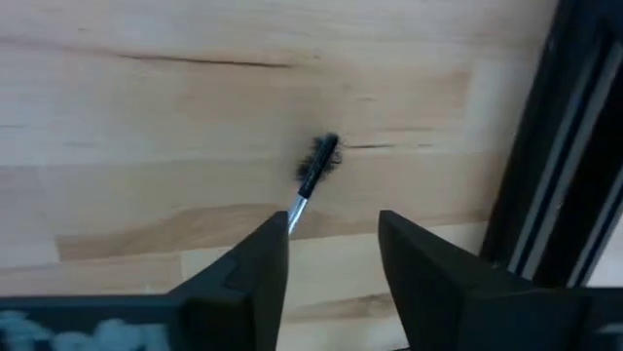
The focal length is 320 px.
Is point column 258, row 16 more than 5 cm from where the picture was taken? Reply YES or NO.
Answer: YES
Estimate how far from the lens point column 236, row 253 is. (Unit: cm) No need to be exact. Leave out the unit.
Answer: 7
Find the distance between point column 532, row 229 and the camera. (Unit: cm) No need to be exact. Leave out the unit.
Answer: 19
